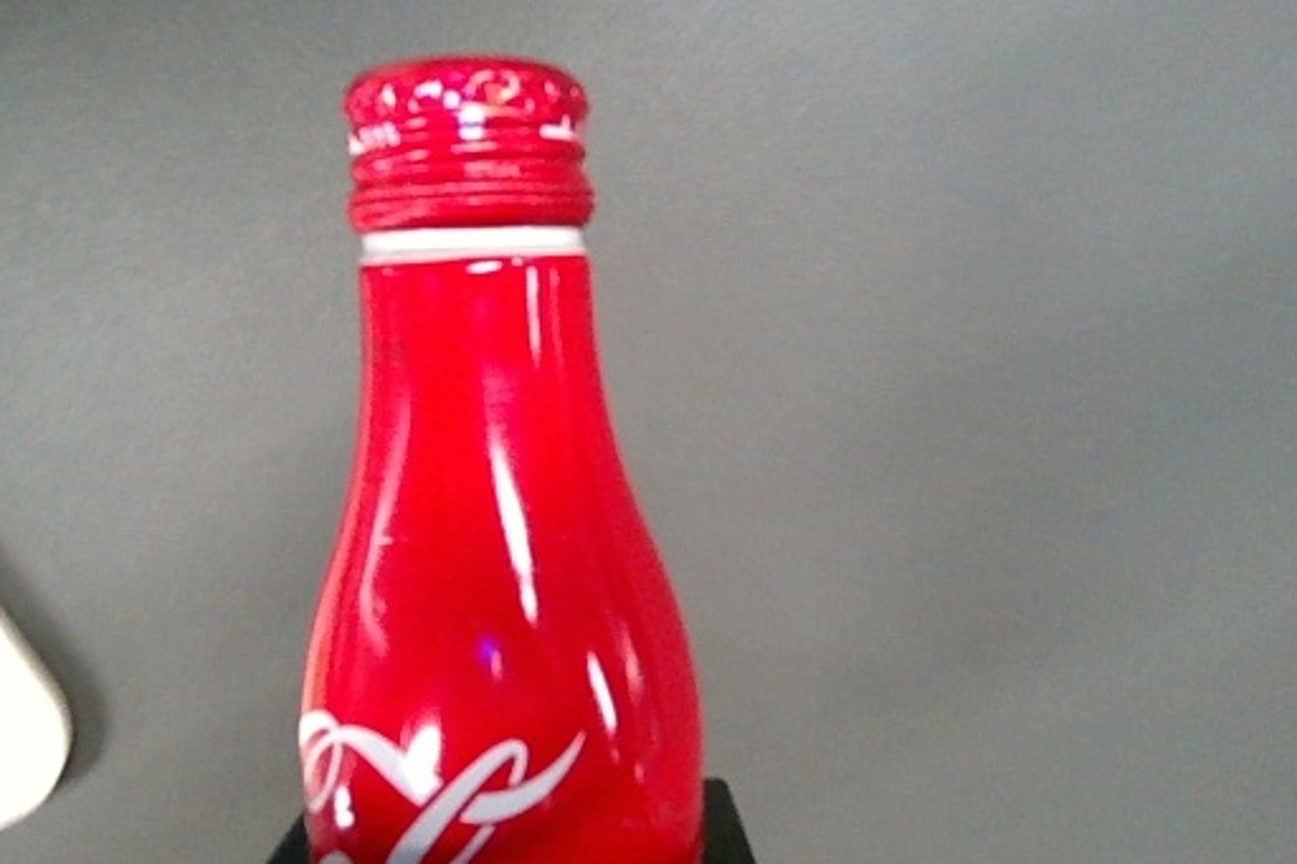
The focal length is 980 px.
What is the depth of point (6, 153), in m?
0.293
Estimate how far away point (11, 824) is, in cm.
35.6
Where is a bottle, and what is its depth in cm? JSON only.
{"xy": [502, 730], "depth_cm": 10.1}
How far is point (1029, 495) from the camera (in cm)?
32.4
